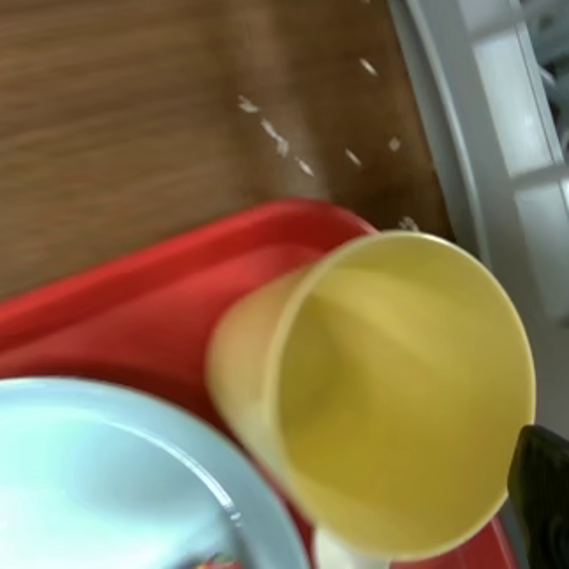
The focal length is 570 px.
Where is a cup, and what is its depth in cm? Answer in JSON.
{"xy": [374, 384], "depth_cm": 19.3}
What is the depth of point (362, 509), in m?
0.15
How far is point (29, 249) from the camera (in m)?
0.19
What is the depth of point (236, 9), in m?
0.23
